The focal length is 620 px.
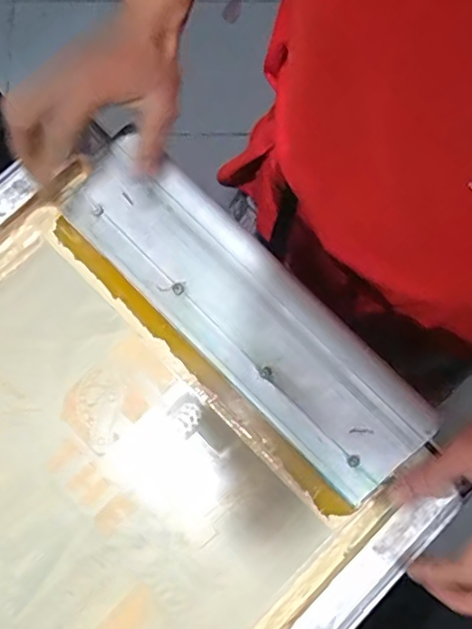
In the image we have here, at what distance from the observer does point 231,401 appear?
1.685ft

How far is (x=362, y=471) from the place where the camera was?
0.477 meters

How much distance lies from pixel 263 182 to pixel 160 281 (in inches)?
6.91

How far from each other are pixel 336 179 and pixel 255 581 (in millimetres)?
315

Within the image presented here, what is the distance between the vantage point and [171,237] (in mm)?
508

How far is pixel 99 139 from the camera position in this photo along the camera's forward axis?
0.546 meters

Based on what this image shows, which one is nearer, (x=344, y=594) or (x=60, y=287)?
(x=344, y=594)

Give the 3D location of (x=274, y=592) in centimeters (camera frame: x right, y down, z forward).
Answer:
(3.0, 22.0, 48.5)

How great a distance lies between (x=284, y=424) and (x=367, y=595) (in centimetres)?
14.4

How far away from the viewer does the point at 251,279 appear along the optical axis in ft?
1.607

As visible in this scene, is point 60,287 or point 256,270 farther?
point 60,287

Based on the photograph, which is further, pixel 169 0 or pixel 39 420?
pixel 39 420

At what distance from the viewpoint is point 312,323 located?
479mm

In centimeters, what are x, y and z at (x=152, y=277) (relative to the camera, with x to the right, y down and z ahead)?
(-7.0, -3.1, 51.8)

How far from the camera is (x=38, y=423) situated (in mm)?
514

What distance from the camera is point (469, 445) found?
0.415 m

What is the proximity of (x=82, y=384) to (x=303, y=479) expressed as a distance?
0.199 meters

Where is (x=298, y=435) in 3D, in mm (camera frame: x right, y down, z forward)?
(51, 98, 496)

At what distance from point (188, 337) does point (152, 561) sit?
18.2cm

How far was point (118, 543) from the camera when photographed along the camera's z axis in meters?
0.495

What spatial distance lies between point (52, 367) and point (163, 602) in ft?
0.689
